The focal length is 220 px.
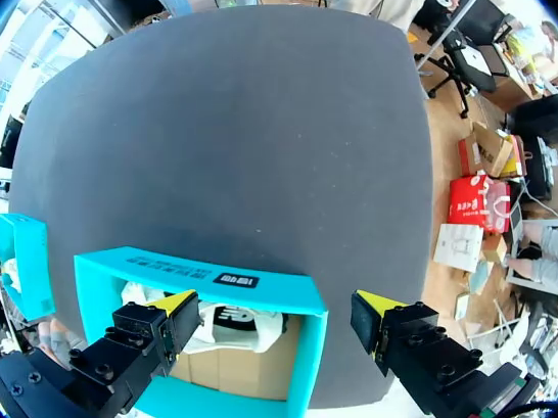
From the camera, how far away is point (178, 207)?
0.356 m

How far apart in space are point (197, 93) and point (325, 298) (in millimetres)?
455

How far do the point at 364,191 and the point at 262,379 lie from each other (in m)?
0.407

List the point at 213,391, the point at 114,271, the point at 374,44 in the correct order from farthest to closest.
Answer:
1. the point at 374,44
2. the point at 213,391
3. the point at 114,271

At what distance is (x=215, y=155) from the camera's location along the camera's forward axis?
35.9 cm

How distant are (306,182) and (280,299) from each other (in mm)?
197

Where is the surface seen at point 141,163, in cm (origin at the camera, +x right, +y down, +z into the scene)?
(-27.4, -9.3, 36.3)

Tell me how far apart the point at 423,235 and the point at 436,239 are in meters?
1.027

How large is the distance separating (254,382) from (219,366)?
0.079 meters

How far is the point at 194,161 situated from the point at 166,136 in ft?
0.298

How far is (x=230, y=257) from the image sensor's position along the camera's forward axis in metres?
0.349

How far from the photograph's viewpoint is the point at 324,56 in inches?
14.37

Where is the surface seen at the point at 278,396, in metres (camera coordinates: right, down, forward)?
(0.000, 0.386, 0.323)

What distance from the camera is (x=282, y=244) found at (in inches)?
13.70

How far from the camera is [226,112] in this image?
0.363 metres

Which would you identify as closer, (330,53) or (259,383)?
(259,383)

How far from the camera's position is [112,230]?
14.10 inches

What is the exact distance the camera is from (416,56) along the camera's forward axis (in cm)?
110.9

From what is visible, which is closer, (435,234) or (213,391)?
(213,391)

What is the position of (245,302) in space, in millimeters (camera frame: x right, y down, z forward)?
(-35, 97, 210)

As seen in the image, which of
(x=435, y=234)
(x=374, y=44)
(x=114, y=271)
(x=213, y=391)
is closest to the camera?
(x=114, y=271)

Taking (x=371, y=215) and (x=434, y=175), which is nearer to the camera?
(x=371, y=215)

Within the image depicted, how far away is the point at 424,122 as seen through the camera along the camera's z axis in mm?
353
